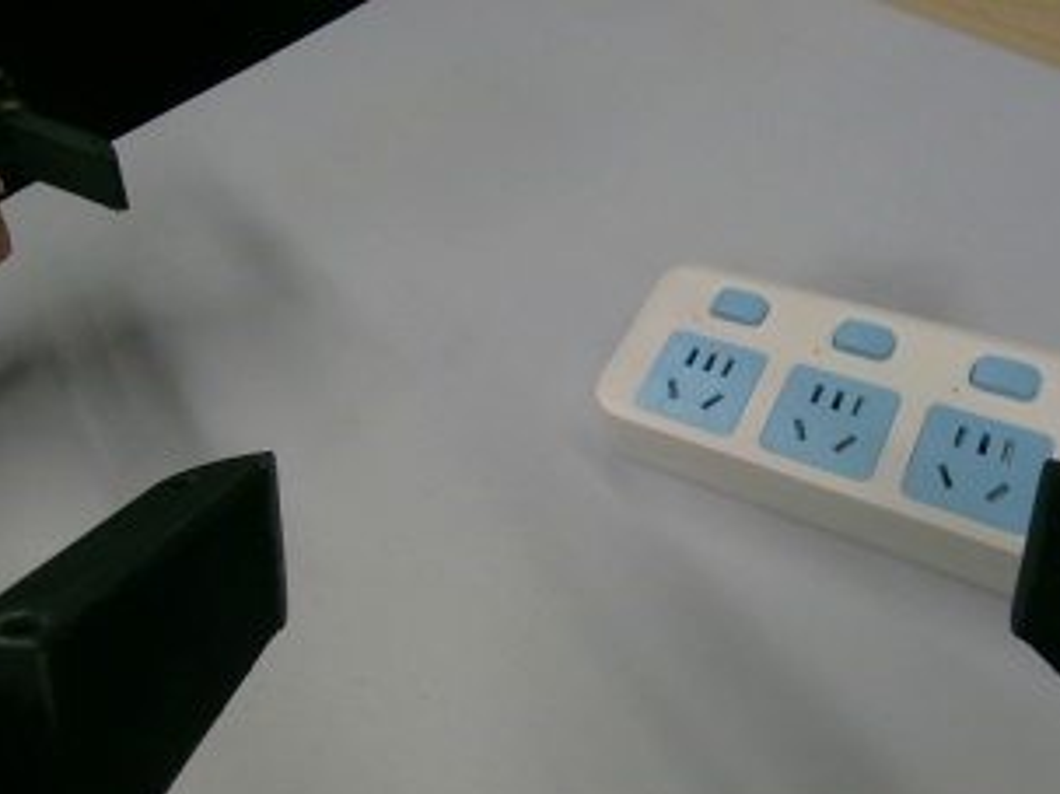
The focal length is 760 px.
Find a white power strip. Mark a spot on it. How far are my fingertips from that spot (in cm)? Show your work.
Where the fingertips would meet: pixel (629, 463), depth ≈ 11.2 cm
White power strip: pixel (876, 421), depth ≈ 22.6 cm
Forward = object depth - fingertip depth = 22.6 - 11.2 = 11.4 cm
Right of the fingertips ≈ 8.3 cm
Down from the fingertips ≈ -0.6 cm
Straight-line distance = sqrt(forward^2 + right^2 + down^2) = sqrt(11.4^2 + 8.3^2 + (-0.6)^2) = 14.1 cm
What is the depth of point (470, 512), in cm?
27.2
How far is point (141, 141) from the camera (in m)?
0.463
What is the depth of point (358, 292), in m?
0.347
